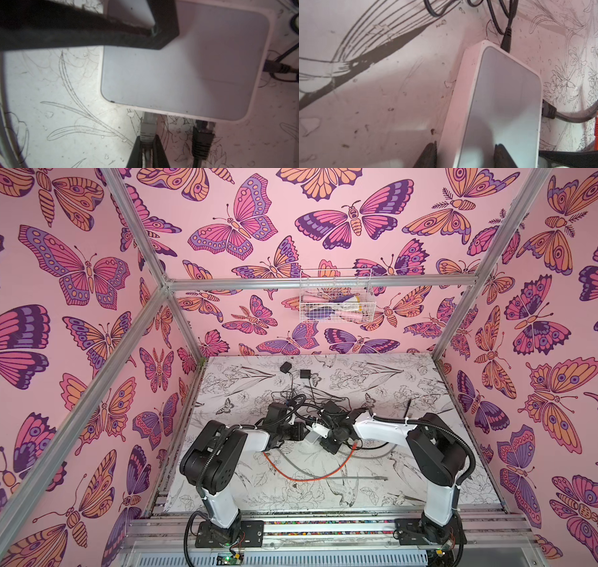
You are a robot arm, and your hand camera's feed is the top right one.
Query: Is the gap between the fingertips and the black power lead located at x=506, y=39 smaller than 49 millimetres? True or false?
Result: false
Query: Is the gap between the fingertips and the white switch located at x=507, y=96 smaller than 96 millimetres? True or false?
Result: true
